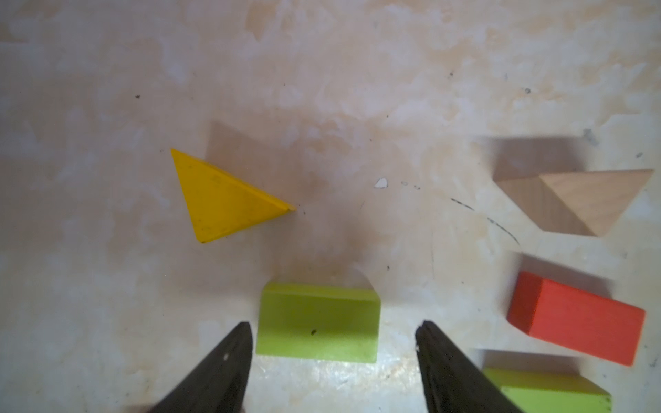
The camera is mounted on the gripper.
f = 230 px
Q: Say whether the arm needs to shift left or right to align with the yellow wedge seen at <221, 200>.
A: left
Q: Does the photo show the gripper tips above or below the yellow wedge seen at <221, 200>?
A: below
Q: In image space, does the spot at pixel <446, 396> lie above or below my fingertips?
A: below
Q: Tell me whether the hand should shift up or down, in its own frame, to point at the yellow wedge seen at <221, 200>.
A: up
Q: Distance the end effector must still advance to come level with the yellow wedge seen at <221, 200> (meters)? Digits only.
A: 0.03
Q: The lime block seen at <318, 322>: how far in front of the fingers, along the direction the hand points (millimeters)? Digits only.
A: 12
